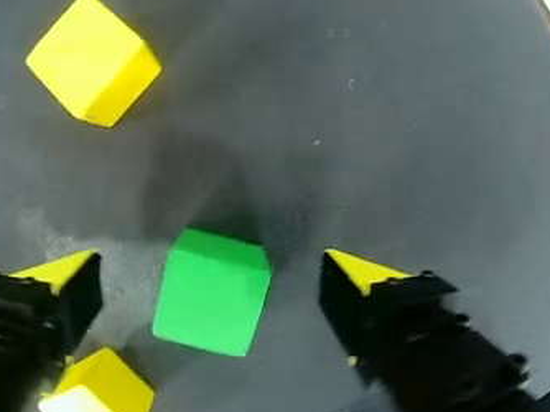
what depth is the spot at pixel [219, 175] at
No need to be exact.
Answer: 12 cm
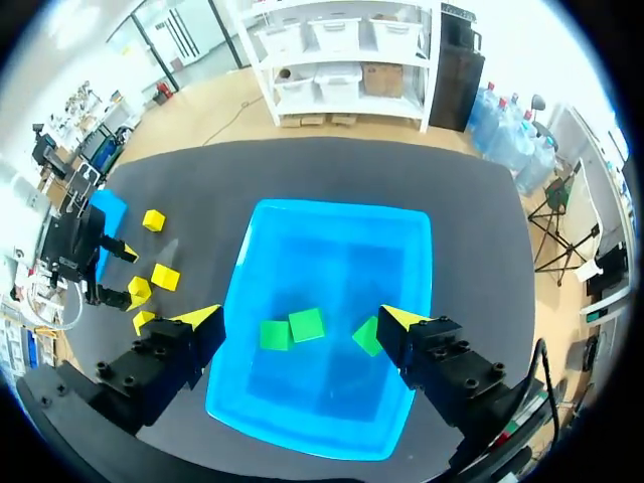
what depth is the spot at pixel [233, 86] at
No need to be exact.
Answer: 216 cm
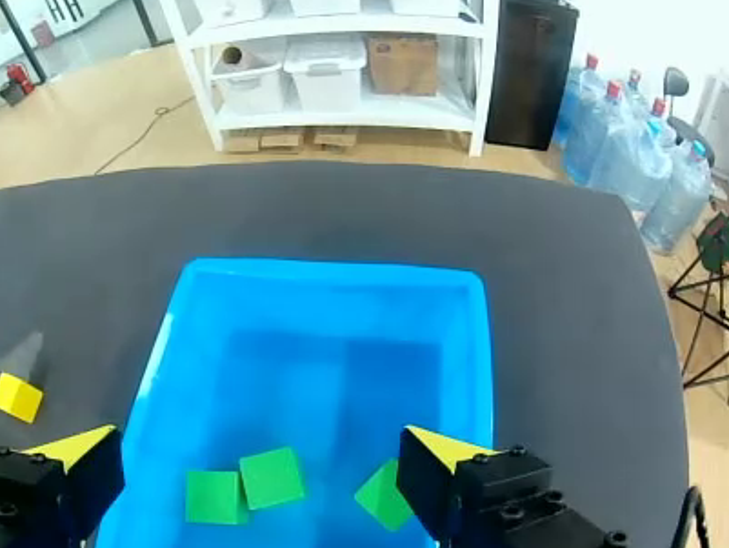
what depth is the spot at pixel [415, 6] at
No need to be exact.
Answer: 105 cm
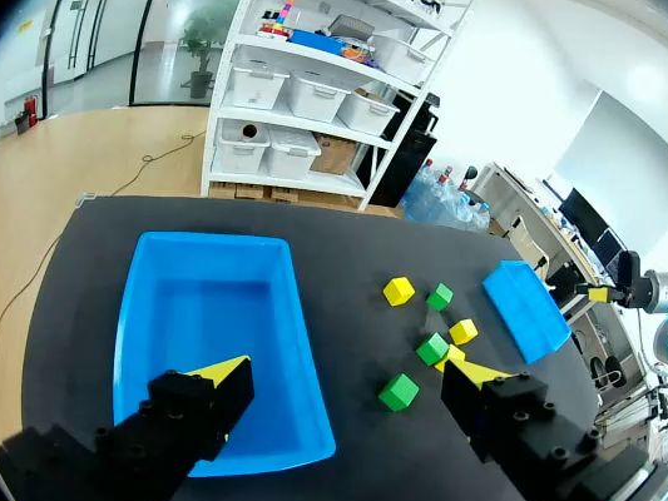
what depth is the spot at pixel [476, 439] at
No need to be exact.
Answer: 6 cm
